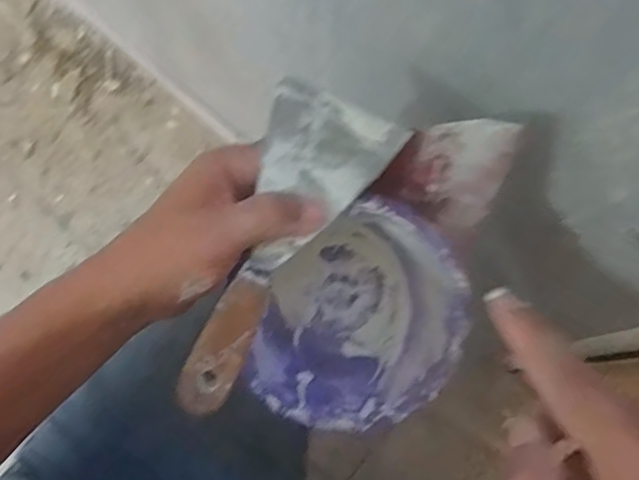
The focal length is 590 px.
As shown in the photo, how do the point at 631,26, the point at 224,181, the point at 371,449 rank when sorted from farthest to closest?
1. the point at 371,449
2. the point at 224,181
3. the point at 631,26

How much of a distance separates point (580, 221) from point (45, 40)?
861 mm

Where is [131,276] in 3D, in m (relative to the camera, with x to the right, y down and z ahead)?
(-0.098, 0.019, 0.299)

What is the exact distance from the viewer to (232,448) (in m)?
0.437

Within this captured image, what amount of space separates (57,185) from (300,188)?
67.5 cm

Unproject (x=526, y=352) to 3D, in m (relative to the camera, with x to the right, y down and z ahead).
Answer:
(0.082, 0.045, 0.238)

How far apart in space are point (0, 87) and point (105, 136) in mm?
195

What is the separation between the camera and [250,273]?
29.4 centimetres

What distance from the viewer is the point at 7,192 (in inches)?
33.10

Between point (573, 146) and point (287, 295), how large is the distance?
18.3cm

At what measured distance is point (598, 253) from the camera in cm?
38.3

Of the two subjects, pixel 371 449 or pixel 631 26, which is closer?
pixel 631 26

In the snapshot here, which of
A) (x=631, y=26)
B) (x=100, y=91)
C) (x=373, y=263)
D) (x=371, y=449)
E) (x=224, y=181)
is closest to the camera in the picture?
(x=631, y=26)

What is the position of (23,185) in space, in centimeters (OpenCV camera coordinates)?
(-44.1, -8.1, 84.7)

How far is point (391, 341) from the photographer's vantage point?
371 mm

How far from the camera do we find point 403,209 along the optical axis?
31.0 centimetres

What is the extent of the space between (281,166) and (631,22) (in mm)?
164

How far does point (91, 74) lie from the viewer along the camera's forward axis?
89.8 cm

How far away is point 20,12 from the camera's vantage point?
922 mm

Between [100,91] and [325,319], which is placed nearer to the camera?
[325,319]

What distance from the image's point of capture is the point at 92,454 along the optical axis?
0.430m

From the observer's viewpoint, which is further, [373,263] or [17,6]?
[17,6]

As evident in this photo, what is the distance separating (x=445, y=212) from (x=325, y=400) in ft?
0.420
